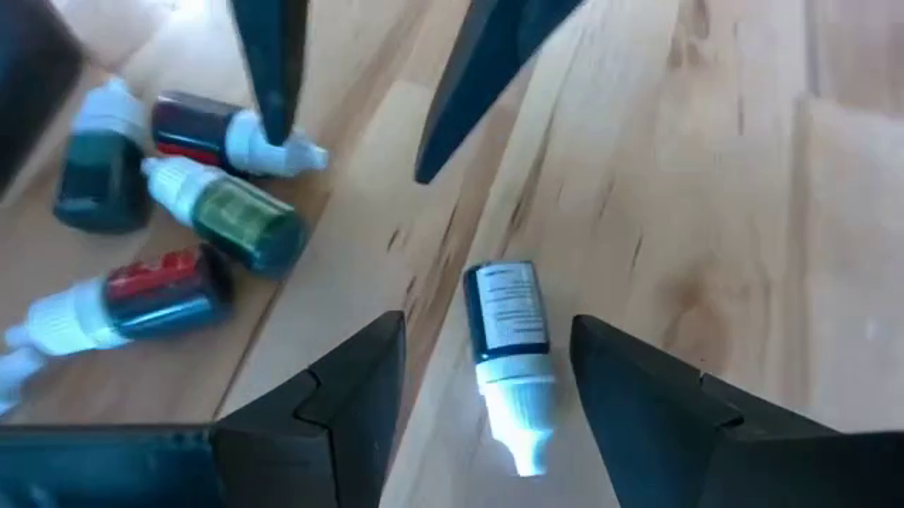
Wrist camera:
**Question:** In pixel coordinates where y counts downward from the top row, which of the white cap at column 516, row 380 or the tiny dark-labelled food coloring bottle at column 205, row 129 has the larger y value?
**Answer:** the white cap

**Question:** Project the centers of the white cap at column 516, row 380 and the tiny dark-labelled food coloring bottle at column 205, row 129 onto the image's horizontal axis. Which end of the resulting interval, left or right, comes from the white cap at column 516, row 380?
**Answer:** right

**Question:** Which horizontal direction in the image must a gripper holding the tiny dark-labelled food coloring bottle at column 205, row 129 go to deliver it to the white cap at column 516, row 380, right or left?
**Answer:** right

